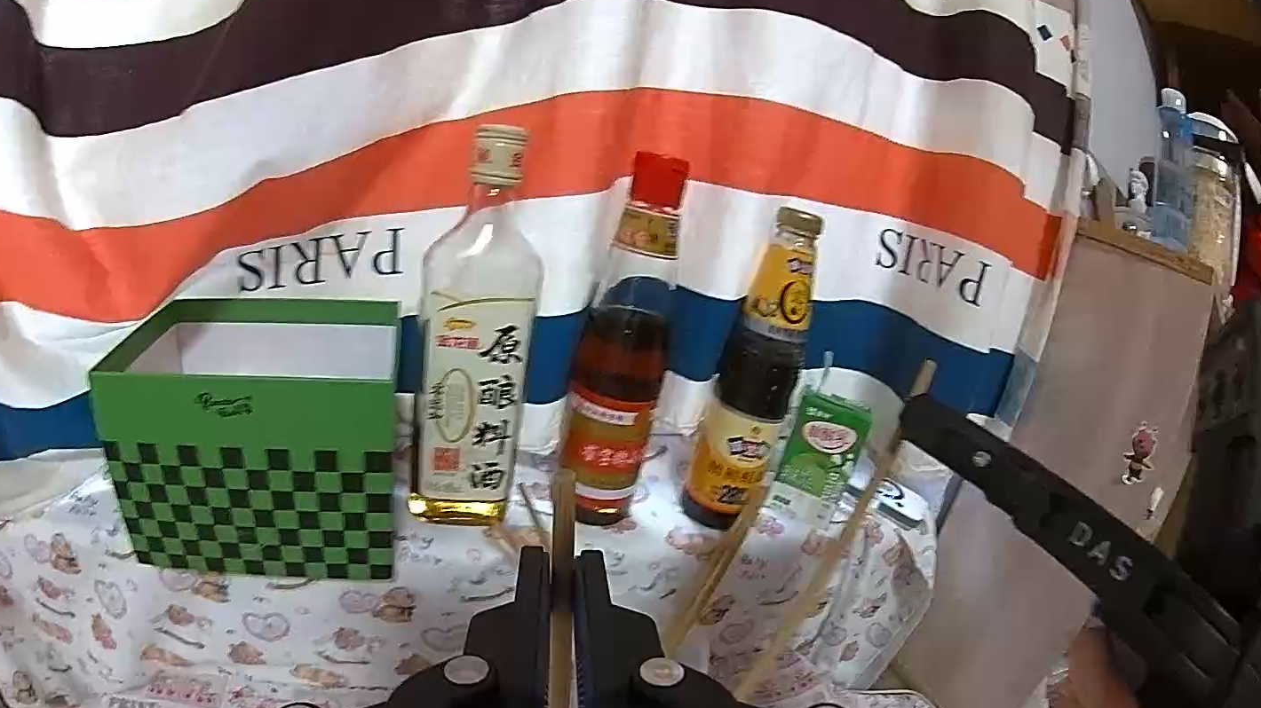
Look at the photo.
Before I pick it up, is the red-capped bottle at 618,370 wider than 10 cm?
No
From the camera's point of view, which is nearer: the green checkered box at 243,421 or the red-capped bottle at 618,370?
green checkered box
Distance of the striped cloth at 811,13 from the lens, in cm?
25.2
